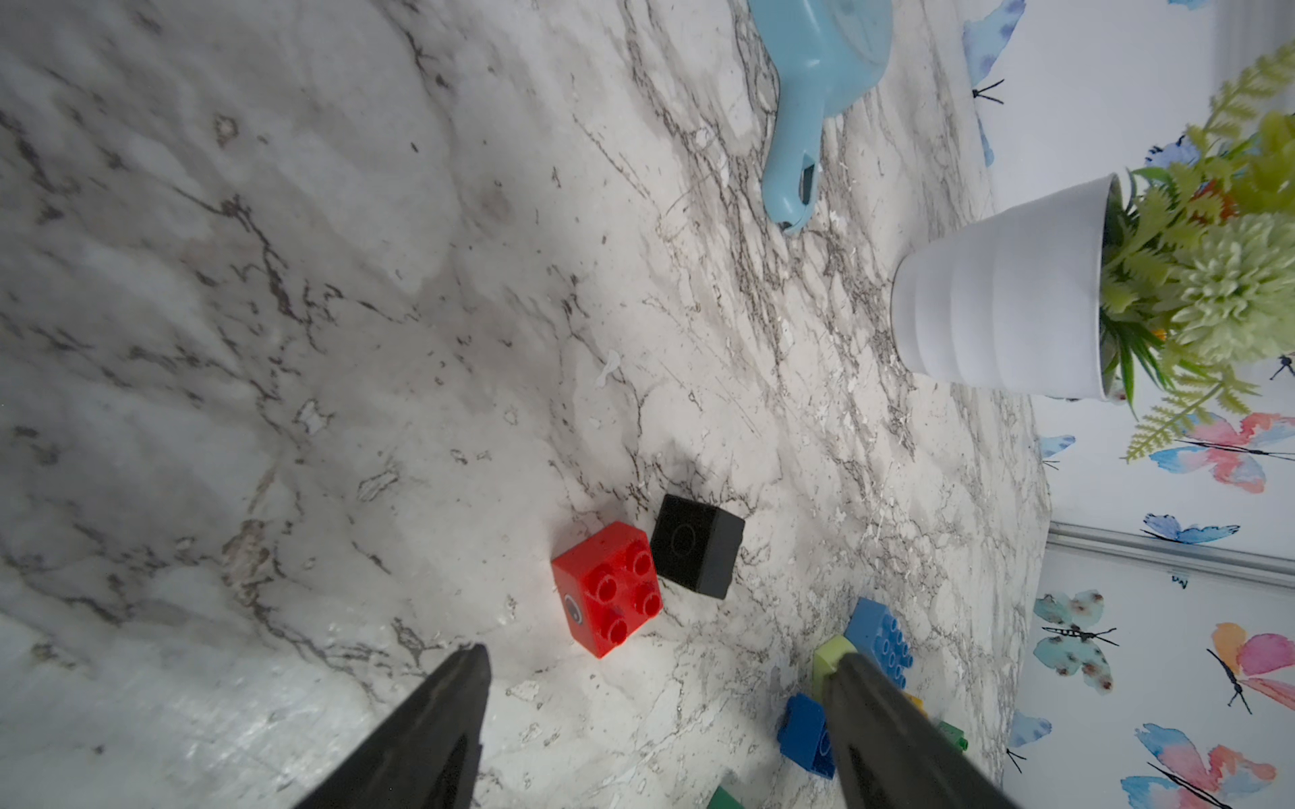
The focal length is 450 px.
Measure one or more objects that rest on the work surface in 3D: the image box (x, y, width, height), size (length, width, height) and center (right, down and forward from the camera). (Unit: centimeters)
red toy block: [552, 522, 110, 137], [3.4, 3.2, 2.4], [-1.7, 6.2, 16.9] cm

